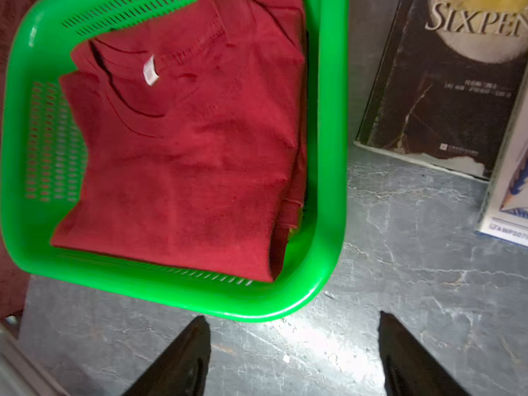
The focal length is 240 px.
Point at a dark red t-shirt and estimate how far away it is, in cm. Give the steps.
Pixel: (193, 188)
Opposite edges: (175, 265), (189, 5)
Span in the image = √((189 - 175)² + (265 - 5)²) = 260 px
True span ≈ 22.5 cm
Distance from the camera = focal length × true span / span in the image = 240 × 22.5 / 260 = 20.8 cm
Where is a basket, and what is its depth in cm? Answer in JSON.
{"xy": [44, 154], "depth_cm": 29.2}
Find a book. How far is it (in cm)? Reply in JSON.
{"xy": [463, 32], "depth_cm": 18.7}
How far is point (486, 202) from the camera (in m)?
0.167
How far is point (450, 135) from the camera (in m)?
0.187
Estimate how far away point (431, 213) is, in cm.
20.5
